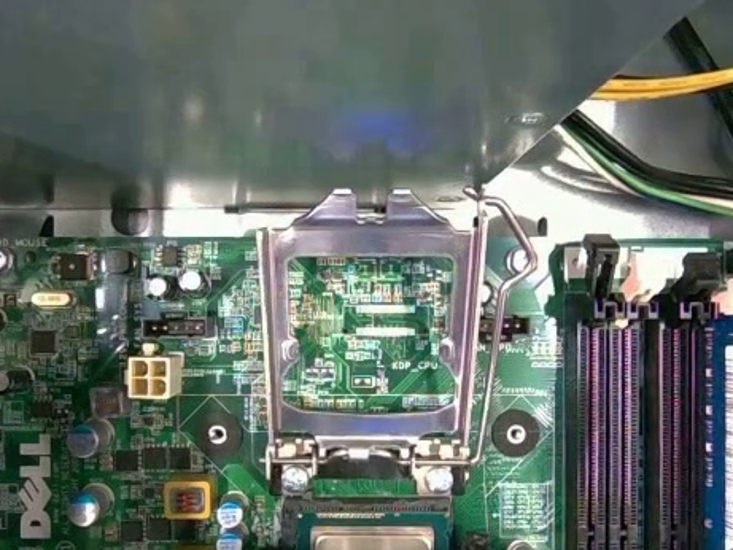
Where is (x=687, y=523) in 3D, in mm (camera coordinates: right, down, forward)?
(78, 61, 153)

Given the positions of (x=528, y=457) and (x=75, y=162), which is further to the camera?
(x=528, y=457)

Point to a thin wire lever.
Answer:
(519, 275)

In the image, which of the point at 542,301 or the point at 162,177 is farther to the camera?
the point at 542,301

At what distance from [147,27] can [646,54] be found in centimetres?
15.4

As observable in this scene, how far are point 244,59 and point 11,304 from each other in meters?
0.115

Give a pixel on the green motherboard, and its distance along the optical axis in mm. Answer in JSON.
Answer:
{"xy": [61, 410], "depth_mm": 151}

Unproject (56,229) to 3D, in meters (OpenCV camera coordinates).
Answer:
(-0.080, -0.012, 0.160)

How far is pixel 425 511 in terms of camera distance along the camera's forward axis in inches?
5.95

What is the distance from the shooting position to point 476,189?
0.148 meters

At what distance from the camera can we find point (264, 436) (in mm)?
154

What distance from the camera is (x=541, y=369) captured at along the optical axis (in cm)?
16.0

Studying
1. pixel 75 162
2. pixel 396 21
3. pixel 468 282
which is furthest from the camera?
pixel 468 282

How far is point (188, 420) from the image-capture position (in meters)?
0.153

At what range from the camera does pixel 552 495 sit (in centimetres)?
15.8

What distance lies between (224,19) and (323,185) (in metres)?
0.078

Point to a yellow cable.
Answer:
(714, 75)

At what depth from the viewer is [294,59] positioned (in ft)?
0.240

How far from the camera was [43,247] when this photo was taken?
155 millimetres

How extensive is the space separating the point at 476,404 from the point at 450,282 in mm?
31
